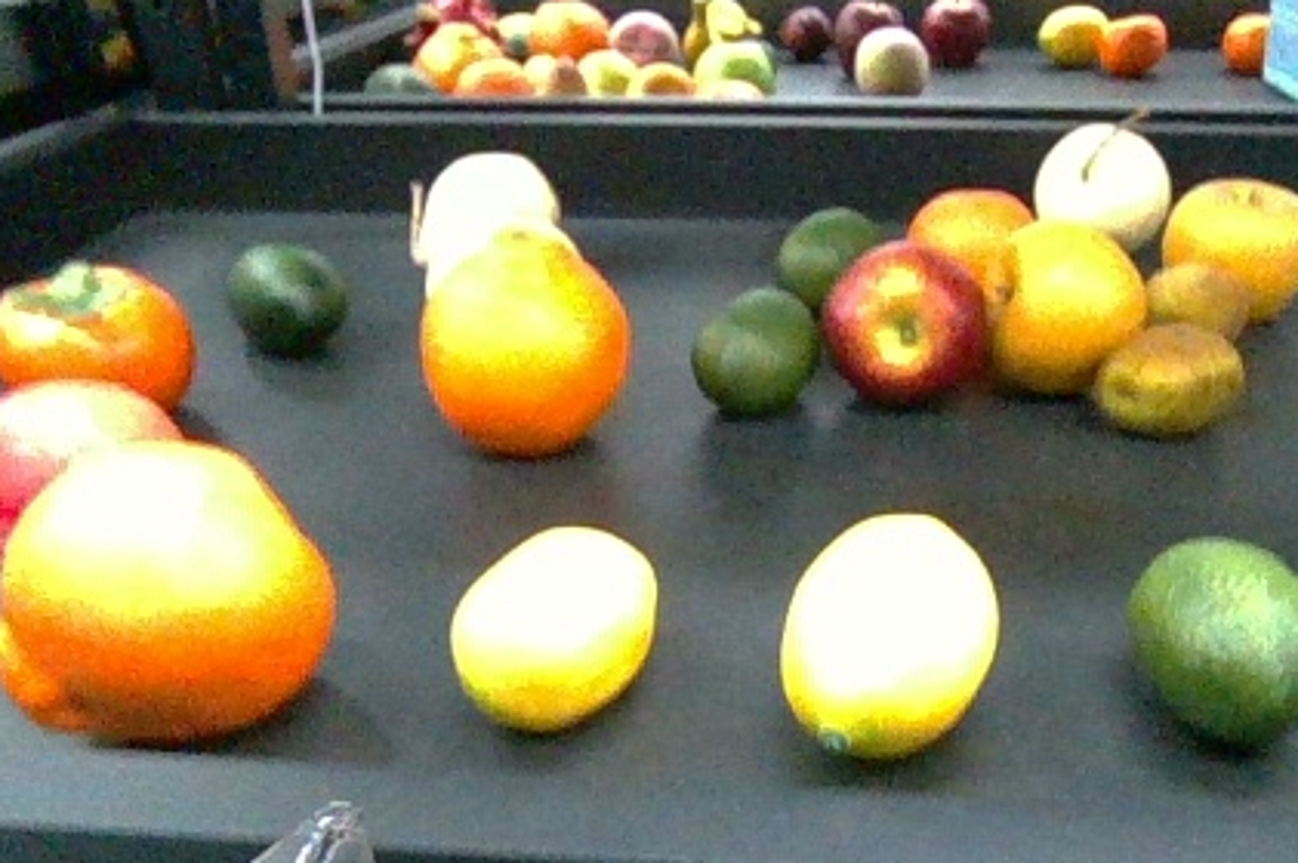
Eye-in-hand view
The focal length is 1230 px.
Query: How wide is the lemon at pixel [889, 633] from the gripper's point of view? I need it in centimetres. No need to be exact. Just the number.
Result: 7
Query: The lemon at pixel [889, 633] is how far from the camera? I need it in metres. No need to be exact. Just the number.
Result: 0.37
